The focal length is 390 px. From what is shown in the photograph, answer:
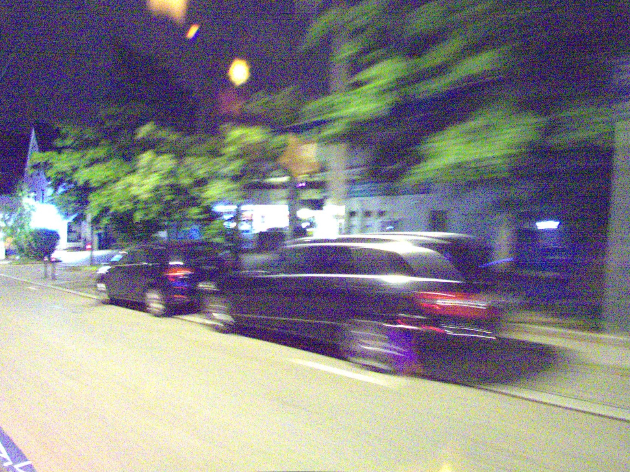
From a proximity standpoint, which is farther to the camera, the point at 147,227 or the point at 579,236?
the point at 579,236

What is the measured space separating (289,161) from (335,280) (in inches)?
237

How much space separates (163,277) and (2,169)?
51526mm

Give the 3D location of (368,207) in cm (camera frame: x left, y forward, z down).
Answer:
(-328, 2417, -172)

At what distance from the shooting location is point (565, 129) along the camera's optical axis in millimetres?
4925

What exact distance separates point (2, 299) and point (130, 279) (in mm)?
5182

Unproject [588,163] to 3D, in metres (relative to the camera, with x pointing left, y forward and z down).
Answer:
(-4.08, 6.01, -1.05)

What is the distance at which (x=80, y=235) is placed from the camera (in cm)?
3269

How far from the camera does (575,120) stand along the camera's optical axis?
4979 millimetres

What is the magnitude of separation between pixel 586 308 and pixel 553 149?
2.41 meters

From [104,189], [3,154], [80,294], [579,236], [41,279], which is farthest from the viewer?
[3,154]

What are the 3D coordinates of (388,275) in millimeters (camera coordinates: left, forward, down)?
(-807, 4382, 422)

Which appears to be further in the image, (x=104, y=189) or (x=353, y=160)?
(x=353, y=160)

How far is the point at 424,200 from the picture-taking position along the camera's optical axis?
21.8 m

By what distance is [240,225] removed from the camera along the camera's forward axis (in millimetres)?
11700

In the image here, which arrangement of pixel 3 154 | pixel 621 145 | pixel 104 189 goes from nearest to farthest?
1. pixel 621 145
2. pixel 104 189
3. pixel 3 154

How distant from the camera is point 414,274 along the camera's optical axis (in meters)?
4.26

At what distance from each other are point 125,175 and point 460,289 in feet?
43.0

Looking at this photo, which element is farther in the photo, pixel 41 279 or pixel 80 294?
pixel 41 279

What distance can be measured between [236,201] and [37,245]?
82.0 ft

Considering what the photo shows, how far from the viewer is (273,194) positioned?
85.2ft

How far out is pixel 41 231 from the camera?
27.5m

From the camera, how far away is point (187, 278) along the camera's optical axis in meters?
7.40
